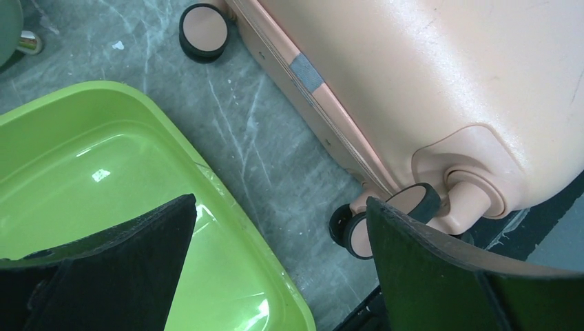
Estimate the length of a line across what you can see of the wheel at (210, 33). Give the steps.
Actual size ≈ 5.3 cm
Endpoints: (179, 33), (228, 33)
Size in pixels = 228 - 179 = 49 px
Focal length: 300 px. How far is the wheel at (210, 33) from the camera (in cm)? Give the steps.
Depth = focal length × actual size / size in pixels = 300 × 5.3 / 49 = 32.4 cm
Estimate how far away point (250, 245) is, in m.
0.330
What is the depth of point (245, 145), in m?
0.368
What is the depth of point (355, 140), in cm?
24.4
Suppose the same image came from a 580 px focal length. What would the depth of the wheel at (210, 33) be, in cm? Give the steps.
Depth = focal length × actual size / size in pixels = 580 × 5.3 / 49 = 62.7 cm
